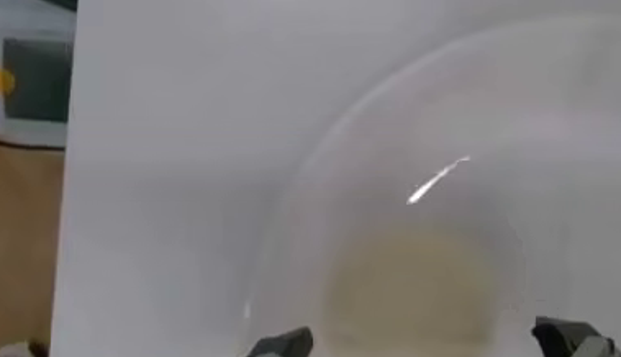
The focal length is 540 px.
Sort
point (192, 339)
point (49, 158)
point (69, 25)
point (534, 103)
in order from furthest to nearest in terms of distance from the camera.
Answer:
point (49, 158)
point (69, 25)
point (192, 339)
point (534, 103)

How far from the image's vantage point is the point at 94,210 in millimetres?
298

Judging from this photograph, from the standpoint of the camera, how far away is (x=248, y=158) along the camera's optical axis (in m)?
0.28

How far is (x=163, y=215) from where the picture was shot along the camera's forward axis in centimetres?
29.0

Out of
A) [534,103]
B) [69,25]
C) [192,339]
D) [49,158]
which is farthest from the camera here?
[49,158]

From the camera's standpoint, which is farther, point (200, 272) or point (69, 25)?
point (69, 25)

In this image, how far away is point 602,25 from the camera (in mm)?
246

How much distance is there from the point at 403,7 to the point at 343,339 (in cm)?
16.9

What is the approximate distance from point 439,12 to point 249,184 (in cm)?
12.9

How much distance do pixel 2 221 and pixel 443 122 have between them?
1.03m

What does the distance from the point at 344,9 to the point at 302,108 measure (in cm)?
5.5

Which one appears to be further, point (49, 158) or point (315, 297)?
point (49, 158)

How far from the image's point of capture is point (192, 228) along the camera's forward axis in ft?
0.94

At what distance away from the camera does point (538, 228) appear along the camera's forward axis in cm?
24.6

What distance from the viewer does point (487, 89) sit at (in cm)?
25.1

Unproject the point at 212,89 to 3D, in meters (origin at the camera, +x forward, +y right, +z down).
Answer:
(0.292, -0.049, -0.045)

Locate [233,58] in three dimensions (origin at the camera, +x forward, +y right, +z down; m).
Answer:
(0.291, -0.038, -0.061)

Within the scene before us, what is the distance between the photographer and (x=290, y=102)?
0.28 meters

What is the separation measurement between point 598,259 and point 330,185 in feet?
0.44

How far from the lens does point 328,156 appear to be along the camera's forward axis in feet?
0.89

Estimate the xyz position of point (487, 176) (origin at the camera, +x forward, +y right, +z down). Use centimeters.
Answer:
(25.1, 8.5, -0.1)

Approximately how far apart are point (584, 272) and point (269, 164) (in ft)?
0.54

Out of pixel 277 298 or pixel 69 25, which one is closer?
pixel 277 298
